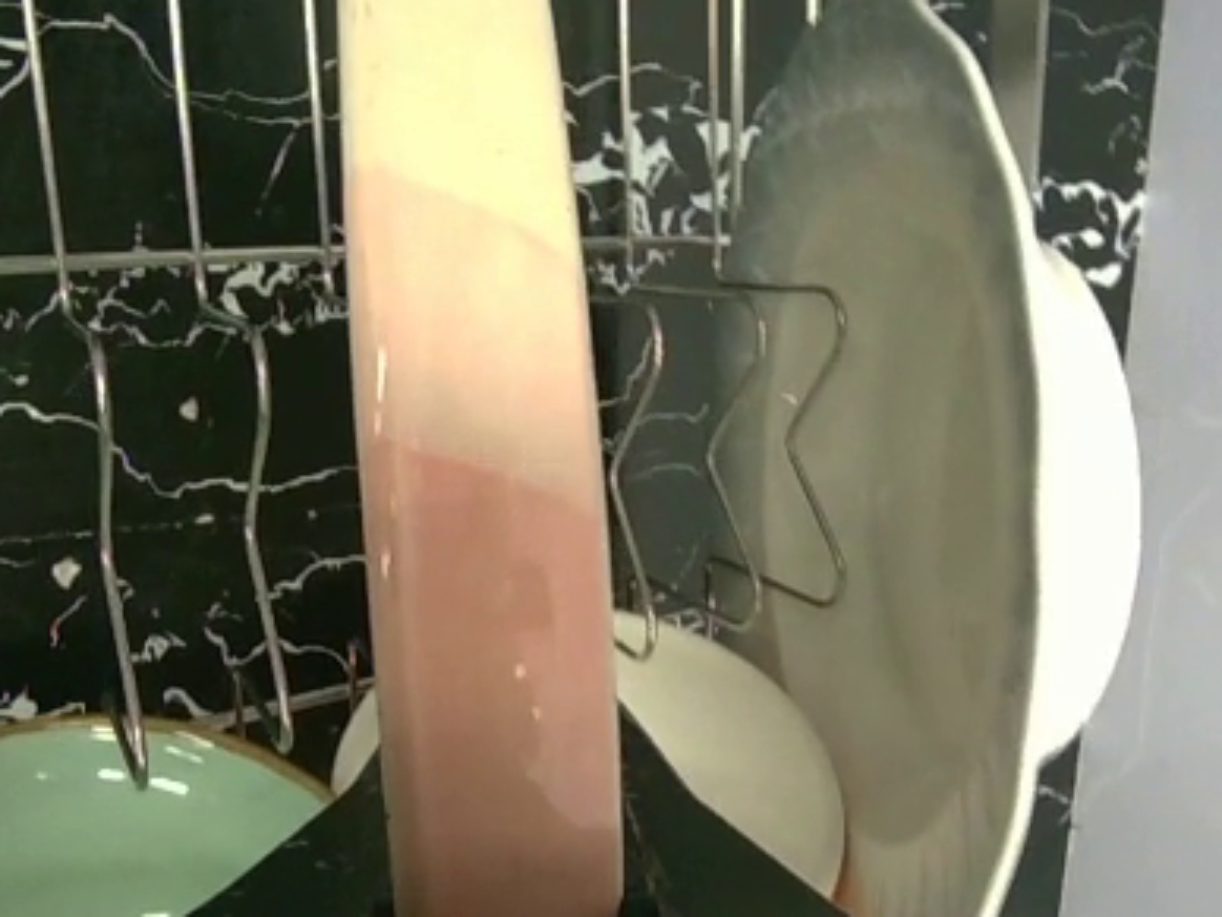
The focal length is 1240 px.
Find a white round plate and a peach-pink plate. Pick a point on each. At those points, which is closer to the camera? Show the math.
White round plate: pixel (905, 417), depth ~ 27.4 cm
Peach-pink plate: pixel (464, 417), depth ~ 7.5 cm
Depths: 7.5 < 27.4
Closer to the camera: peach-pink plate
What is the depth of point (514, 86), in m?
0.08
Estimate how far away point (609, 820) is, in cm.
7.9
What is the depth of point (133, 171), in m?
0.28
